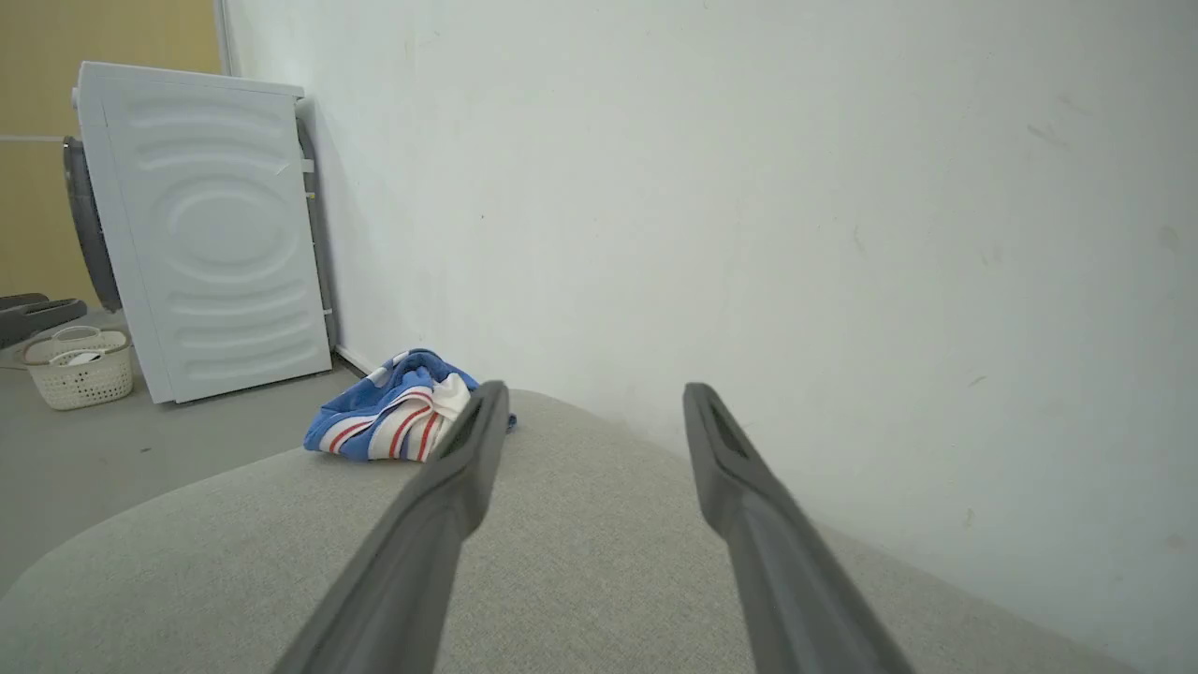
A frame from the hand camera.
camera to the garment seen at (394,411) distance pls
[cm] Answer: 43 centimeters.
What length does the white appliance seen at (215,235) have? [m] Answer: 0.91 meters.
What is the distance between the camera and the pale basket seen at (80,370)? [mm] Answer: 1342 millimeters.
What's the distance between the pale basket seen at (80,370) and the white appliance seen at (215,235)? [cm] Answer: 62 centimeters.
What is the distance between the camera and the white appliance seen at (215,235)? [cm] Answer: 130 centimeters.
